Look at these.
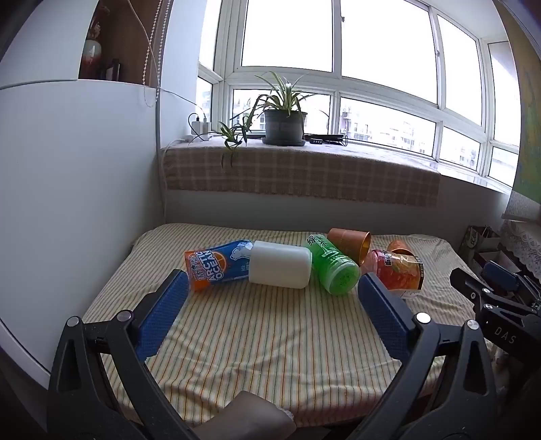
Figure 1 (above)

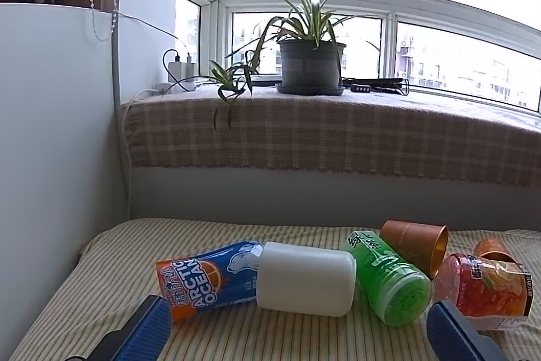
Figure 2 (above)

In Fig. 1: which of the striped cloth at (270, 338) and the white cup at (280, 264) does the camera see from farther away white cup
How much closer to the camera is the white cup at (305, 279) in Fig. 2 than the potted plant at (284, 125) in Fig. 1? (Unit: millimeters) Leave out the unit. 304
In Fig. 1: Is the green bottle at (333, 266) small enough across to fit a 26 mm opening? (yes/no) No
